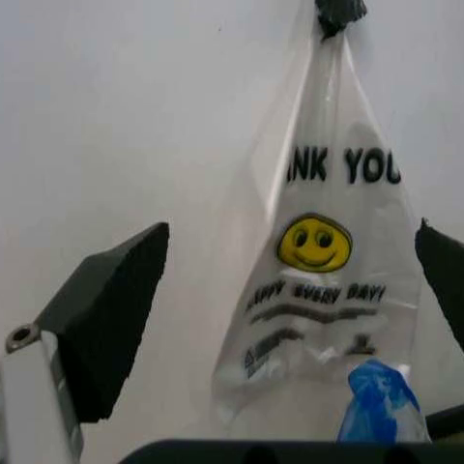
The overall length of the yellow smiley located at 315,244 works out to 95 mm.
